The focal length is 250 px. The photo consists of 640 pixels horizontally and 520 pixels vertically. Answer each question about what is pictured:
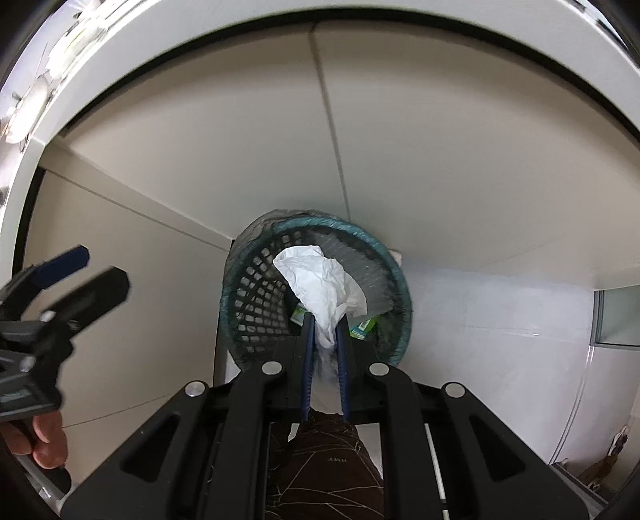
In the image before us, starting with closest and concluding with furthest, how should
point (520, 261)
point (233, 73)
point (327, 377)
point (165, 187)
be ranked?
point (327, 377), point (233, 73), point (165, 187), point (520, 261)

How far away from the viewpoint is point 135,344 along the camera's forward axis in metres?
0.43

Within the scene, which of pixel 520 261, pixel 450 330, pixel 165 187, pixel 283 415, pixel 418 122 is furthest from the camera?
pixel 450 330

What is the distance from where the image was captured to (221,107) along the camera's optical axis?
0.17 m

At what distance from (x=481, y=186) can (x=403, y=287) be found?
0.543ft

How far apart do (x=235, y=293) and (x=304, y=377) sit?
0.31 meters

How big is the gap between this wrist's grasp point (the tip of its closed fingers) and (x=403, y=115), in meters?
0.16

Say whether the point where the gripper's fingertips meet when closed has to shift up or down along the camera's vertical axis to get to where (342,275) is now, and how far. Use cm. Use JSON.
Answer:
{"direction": "up", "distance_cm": 2.9}

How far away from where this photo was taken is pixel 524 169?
0.17m

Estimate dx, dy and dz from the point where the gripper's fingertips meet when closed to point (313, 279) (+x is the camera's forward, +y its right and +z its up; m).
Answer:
(0.000, -0.008, 0.027)

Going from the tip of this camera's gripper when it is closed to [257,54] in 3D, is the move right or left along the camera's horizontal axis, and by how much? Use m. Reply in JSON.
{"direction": "left", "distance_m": 0.046}

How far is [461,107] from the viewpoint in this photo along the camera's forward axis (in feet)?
0.42

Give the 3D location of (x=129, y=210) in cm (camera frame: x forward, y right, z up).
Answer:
(38.3, -40.9, 10.4)

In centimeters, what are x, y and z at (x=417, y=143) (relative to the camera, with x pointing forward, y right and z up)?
(18.8, 8.0, 10.3)

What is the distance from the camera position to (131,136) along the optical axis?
20.0 cm

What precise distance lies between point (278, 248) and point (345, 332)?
301 millimetres

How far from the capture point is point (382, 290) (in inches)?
14.48

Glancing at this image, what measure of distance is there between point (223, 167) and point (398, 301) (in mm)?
300

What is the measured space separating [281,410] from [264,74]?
0.19 meters

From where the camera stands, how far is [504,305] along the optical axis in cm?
73.0

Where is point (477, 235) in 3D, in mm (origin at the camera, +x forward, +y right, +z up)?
(371, 264, 45)

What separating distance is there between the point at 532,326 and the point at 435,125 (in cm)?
97.4

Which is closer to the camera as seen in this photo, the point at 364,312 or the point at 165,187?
the point at 364,312

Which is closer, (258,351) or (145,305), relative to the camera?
(258,351)

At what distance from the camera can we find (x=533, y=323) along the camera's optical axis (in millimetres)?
694

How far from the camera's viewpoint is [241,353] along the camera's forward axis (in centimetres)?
34.4
